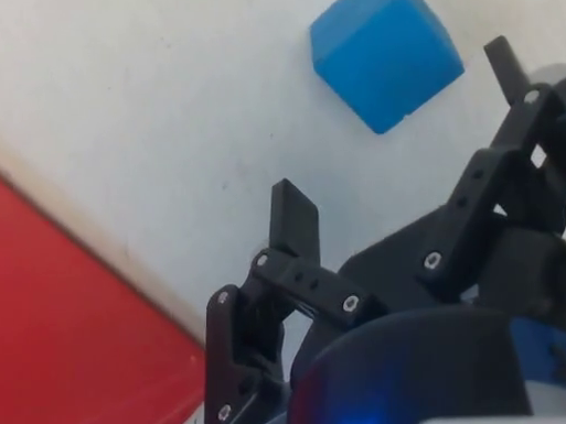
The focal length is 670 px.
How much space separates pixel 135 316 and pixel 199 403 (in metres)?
0.083

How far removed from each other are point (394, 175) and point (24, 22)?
0.212 meters

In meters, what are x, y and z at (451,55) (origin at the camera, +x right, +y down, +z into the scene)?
(0.074, -0.068, 0.293)

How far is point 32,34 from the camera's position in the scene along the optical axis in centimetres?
34.1

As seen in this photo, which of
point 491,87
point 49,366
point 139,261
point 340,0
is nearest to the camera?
point 340,0

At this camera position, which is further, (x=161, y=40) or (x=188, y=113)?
(x=188, y=113)

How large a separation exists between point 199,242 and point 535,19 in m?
0.229

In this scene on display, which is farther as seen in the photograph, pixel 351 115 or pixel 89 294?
pixel 89 294

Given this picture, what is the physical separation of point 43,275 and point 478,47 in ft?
0.971

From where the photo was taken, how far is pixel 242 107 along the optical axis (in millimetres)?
364

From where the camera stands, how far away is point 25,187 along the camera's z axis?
0.397 metres

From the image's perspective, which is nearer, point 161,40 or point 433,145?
point 161,40

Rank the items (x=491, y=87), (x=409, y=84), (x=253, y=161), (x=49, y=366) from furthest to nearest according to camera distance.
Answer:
(x=49, y=366), (x=253, y=161), (x=491, y=87), (x=409, y=84)

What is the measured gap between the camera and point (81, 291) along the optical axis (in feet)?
1.452

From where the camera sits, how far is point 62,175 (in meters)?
0.392

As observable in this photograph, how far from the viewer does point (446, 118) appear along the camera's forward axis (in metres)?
0.367

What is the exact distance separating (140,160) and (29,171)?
0.212 ft

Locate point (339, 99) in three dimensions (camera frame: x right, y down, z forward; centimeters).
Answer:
(3.0, -6.1, 36.0)

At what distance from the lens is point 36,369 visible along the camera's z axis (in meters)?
0.489

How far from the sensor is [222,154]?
382 mm

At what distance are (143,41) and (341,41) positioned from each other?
0.360ft

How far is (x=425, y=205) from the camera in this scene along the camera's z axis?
15.85 inches

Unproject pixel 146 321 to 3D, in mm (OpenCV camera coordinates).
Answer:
(-93, 74, 458)
